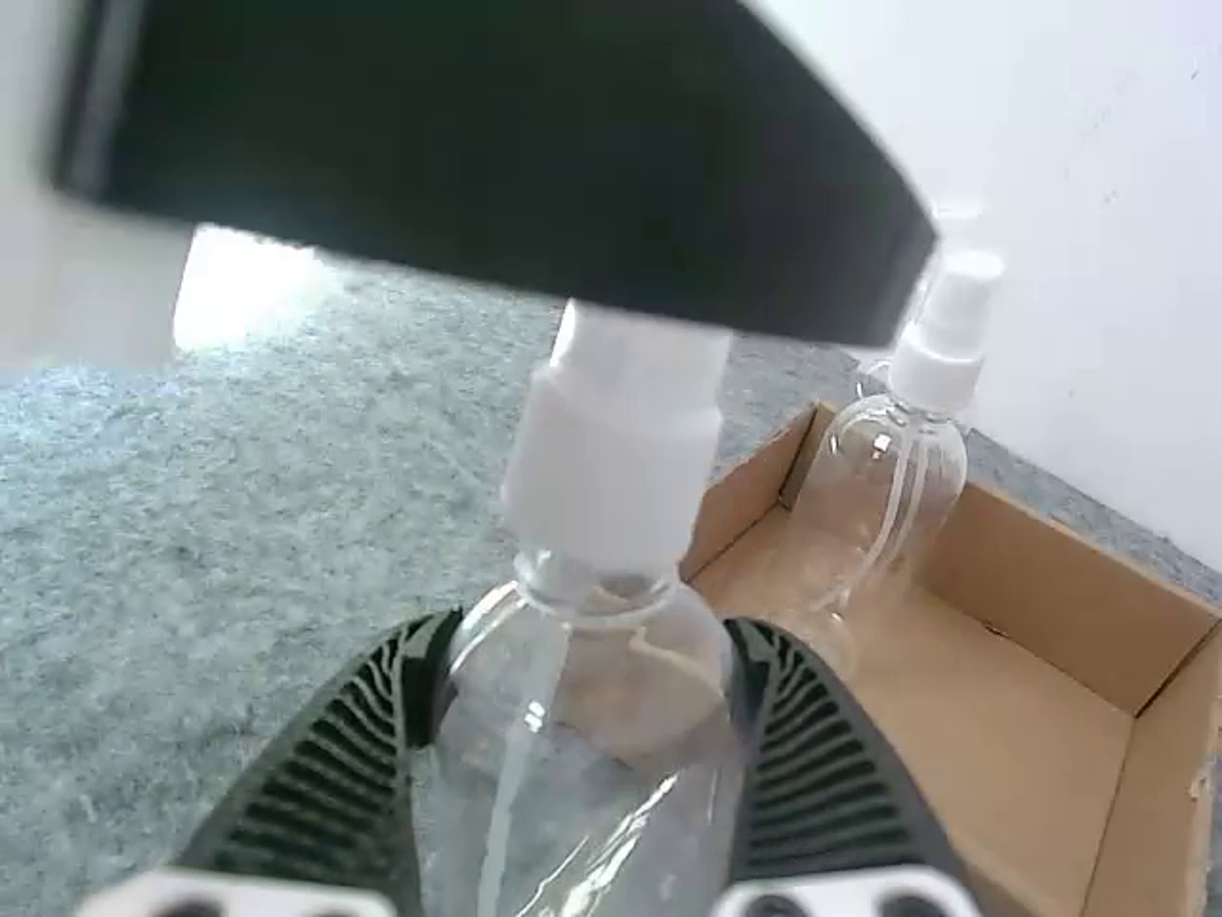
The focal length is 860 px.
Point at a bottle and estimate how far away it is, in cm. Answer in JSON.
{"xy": [888, 469], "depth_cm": 24.9}
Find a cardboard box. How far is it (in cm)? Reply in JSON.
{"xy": [1037, 682], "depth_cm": 31.8}
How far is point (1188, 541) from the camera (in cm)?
42.0
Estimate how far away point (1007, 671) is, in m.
0.319
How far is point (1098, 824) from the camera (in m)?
0.273
